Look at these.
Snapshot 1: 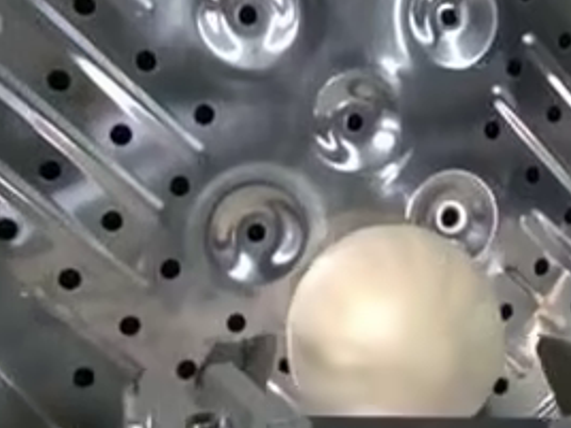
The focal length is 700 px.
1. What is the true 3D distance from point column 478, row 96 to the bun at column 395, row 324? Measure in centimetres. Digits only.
9.0
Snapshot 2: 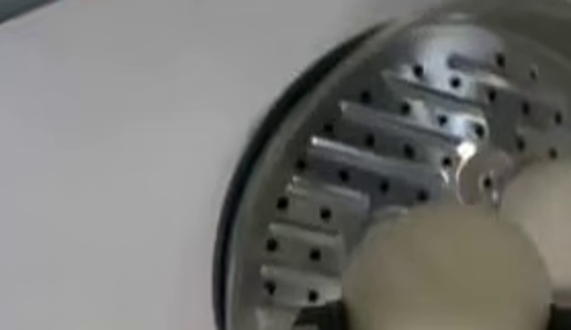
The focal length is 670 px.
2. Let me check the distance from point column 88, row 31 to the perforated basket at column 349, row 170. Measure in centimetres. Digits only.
23.1
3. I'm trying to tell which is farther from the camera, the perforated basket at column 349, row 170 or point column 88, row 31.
point column 88, row 31
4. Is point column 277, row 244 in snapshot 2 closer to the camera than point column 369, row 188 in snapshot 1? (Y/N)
N
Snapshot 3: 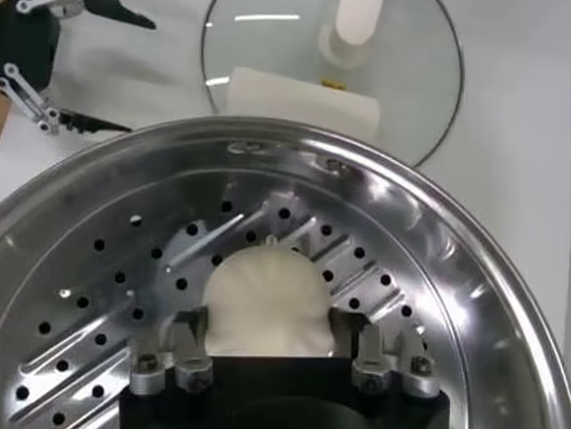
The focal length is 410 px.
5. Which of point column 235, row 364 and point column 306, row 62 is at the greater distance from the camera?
point column 306, row 62
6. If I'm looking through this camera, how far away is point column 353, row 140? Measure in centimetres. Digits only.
19.6
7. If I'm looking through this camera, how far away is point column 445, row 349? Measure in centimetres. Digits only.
24.9
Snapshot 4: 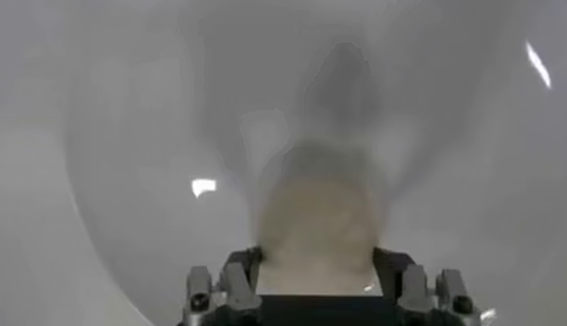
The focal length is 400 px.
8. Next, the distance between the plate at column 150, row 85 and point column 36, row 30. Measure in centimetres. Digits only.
7.6
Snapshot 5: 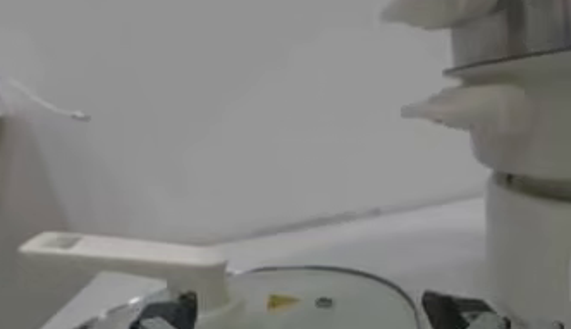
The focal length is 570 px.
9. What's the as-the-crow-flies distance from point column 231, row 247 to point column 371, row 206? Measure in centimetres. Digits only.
17.9
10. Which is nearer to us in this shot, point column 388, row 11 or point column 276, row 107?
point column 388, row 11
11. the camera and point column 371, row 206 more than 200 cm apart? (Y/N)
N
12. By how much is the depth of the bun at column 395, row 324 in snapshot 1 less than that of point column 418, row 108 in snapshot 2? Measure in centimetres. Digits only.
14.9
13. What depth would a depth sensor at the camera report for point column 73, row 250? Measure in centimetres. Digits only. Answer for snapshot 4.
25.7
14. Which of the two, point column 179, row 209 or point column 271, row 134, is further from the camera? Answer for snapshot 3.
point column 179, row 209
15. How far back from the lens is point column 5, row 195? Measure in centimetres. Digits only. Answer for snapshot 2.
49.1
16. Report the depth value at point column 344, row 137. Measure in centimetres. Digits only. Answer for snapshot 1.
24.7
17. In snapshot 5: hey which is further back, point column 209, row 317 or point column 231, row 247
point column 231, row 247
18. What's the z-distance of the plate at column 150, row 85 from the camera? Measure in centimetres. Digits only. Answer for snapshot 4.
23.7
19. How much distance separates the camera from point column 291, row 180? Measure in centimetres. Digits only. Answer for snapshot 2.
37.4
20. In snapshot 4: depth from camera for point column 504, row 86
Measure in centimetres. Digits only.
24.1
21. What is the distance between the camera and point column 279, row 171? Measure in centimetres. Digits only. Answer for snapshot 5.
69.6
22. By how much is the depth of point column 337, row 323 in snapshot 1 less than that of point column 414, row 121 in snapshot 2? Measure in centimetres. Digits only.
14.6
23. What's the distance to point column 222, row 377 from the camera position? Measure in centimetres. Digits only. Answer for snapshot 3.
14.9
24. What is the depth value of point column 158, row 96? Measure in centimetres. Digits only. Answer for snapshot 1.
23.3
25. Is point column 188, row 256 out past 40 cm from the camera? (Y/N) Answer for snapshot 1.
N
